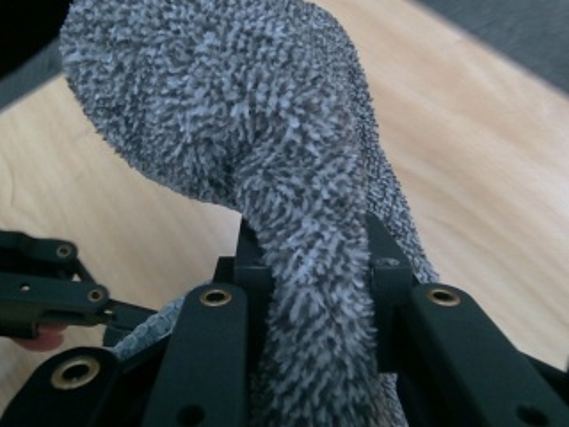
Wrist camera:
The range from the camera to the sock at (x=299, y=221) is 79 millimetres.
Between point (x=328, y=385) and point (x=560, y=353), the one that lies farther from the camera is point (x=560, y=353).
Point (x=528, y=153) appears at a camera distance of 265 millimetres.
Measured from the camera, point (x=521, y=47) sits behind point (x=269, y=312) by 1057 millimetres.
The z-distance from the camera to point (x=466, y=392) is 51 millimetres.
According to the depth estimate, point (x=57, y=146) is 296 millimetres from the camera.
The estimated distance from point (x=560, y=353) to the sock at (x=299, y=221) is 213 millimetres.
